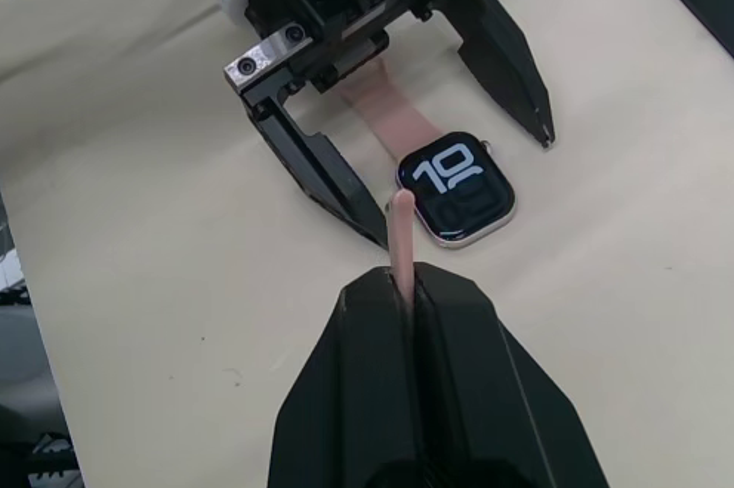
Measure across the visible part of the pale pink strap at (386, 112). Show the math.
True span ≈ 1.9 cm
Edge pixels: (370, 126), (405, 97)
Span in the image = √((405 - 370)² + (126 - 97)²) = 45 px
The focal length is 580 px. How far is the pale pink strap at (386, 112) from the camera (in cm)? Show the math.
Depth = focal length × true span / span in the image = 580 × 1.9 / 45 = 24.5 cm
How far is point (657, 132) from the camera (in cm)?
20.6
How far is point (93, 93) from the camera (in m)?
0.280
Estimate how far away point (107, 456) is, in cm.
18.9
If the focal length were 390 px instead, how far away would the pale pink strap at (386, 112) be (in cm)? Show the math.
Depth = focal length × true span / span in the image = 390 × 1.9 / 45 = 16.5 cm
